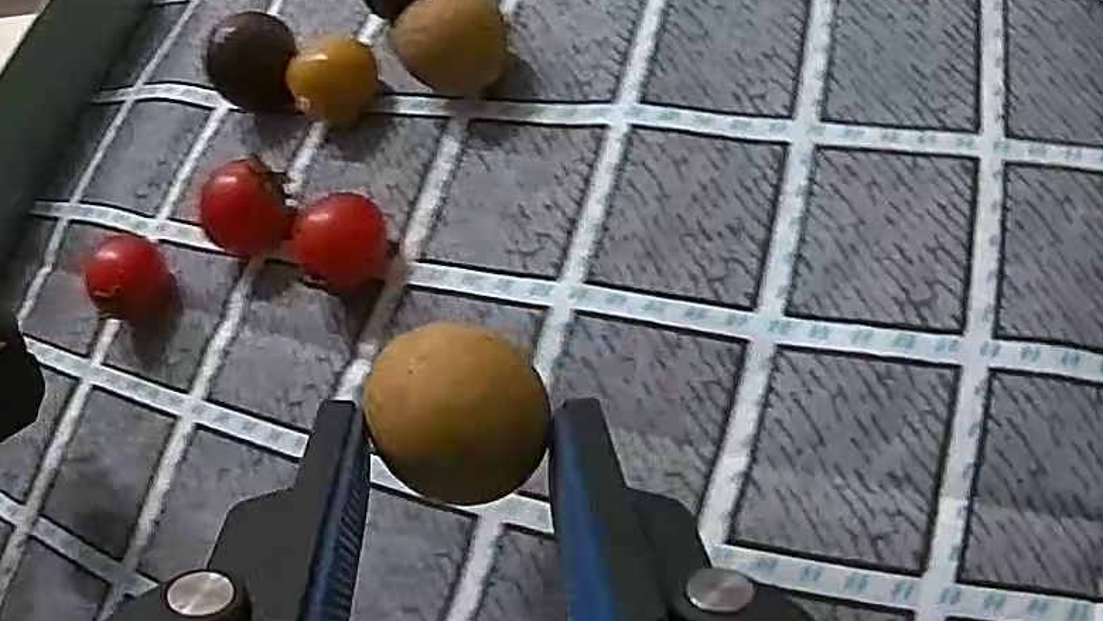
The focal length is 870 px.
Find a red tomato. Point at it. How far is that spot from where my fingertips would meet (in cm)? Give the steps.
Where the fingertips would meet: at (460, 451), depth ≈ 12.9 cm
Red tomato: at (243, 198), depth ≈ 19.6 cm
Forward = object depth - fingertip depth = 19.6 - 12.9 = 6.7 cm
Right of the fingertips ≈ -4.9 cm
Down from the fingertips ≈ -3.9 cm
Distance = √(forward² + right² + down²) = √(6.7² + (-4.9)² + (-3.9)²) = 9.2 cm
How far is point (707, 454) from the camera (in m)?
0.142
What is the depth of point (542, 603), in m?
0.140
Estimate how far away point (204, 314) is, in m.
0.204
